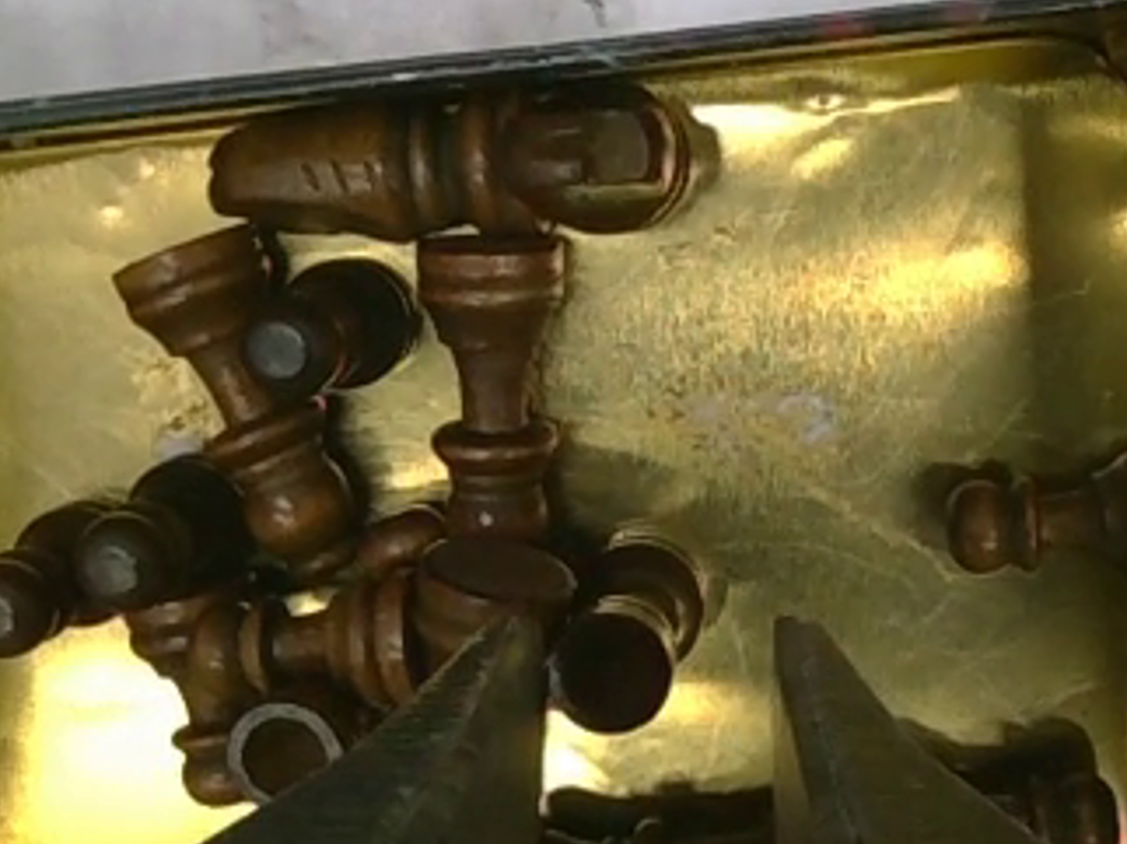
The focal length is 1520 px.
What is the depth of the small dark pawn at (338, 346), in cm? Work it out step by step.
True size ≈ 1.5 cm
Edge pixels: (301, 272), (359, 388)
Apparent size = √((359 - 301)² + (388 - 272)²) = 130 px
Depth = focal length · true size / apparent size = 1520 · 1.5 / 130 = 17.5 cm
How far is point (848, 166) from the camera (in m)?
0.180
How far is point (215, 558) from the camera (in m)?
0.178
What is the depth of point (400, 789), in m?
0.098
